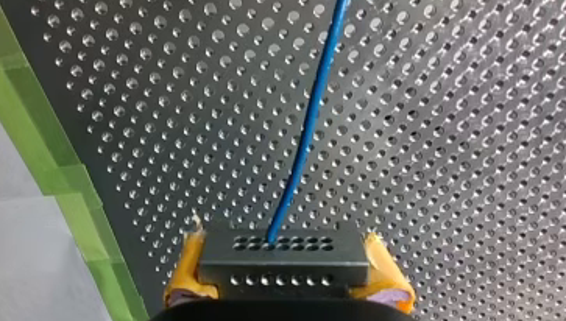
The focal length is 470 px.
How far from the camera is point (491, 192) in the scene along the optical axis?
1.430 feet

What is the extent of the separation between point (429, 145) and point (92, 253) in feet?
1.13

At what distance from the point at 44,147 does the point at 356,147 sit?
0.904 feet

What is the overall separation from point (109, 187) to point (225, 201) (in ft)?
0.35

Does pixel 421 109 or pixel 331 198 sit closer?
pixel 421 109

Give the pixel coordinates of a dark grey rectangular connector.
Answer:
(284, 256)

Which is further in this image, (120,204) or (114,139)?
(120,204)

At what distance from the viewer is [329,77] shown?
0.39m

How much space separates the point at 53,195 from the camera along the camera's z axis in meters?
0.44

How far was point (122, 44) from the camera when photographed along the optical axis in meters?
0.37

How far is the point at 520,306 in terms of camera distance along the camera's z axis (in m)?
0.50

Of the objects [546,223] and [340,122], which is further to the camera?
[546,223]

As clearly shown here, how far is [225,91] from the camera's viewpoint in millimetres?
391

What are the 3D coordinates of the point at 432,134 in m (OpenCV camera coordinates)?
(0.129, -0.022, 0.409)

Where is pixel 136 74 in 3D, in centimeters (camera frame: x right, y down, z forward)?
(-11.9, -7.0, 38.4)

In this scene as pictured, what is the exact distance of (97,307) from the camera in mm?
509

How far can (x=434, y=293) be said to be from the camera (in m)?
0.49

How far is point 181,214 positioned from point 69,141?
4.67 inches

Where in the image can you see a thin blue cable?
(311, 114)
